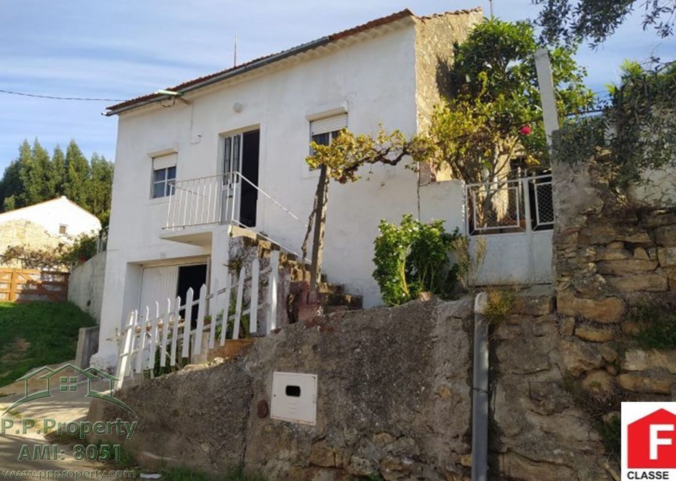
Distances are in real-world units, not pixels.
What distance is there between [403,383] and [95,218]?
25.7 meters

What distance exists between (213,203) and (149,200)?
81.3 inches

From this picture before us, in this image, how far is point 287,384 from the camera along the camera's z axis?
5.48 m

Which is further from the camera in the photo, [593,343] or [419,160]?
[419,160]

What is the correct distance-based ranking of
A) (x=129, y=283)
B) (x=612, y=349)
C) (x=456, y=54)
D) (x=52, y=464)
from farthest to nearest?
1. (x=129, y=283)
2. (x=456, y=54)
3. (x=52, y=464)
4. (x=612, y=349)

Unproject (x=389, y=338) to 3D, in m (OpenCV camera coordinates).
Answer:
(0.47, 0.90, 4.99)

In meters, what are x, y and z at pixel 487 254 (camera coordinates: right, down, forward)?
(1.93, 0.18, 7.00)

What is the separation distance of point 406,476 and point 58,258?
63.5ft

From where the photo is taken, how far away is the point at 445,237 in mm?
7584

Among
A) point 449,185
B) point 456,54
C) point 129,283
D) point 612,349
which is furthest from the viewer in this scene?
point 129,283

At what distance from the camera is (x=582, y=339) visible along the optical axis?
412cm

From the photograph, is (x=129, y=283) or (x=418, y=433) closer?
(x=418, y=433)

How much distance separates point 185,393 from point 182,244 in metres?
5.59

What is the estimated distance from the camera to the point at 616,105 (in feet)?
13.8

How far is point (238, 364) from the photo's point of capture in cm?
594

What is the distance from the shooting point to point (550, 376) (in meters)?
4.19

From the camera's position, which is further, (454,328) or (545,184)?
(545,184)

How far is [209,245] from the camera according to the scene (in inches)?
412

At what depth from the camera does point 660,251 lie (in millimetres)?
4019

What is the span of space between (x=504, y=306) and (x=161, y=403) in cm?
407

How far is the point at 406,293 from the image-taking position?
6945mm

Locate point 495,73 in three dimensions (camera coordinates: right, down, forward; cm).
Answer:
(282, -299, 970)

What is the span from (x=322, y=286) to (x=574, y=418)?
4.25 m
